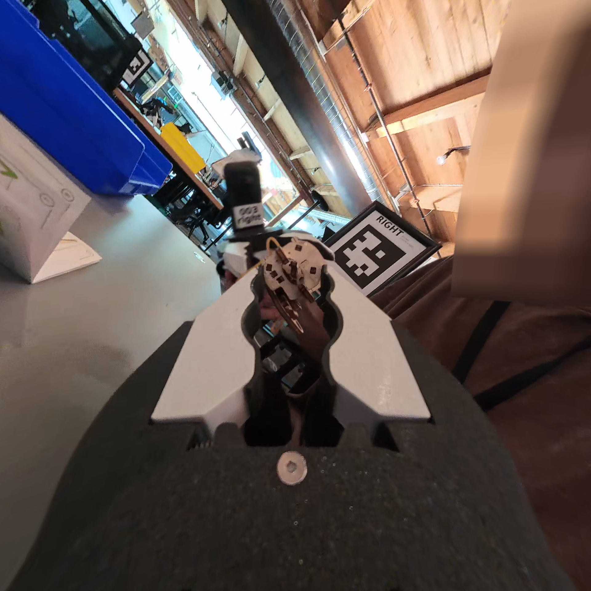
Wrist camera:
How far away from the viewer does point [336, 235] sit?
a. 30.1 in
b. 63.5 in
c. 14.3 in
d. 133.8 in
a
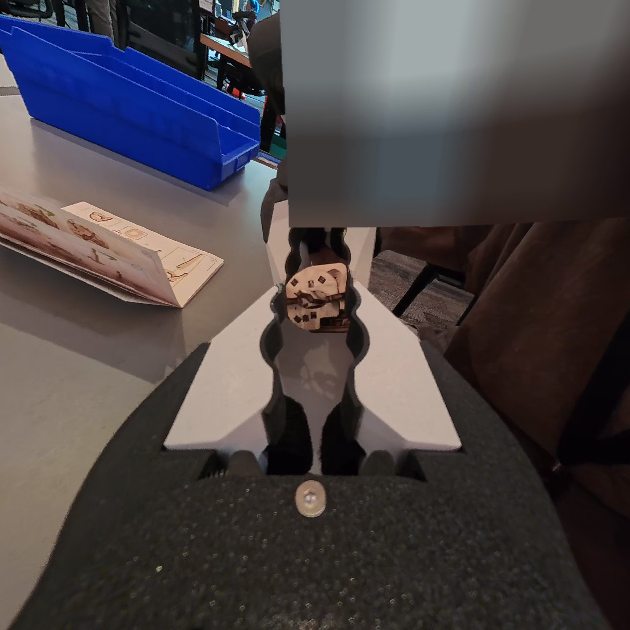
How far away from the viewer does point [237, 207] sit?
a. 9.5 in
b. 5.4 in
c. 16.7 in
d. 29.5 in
c
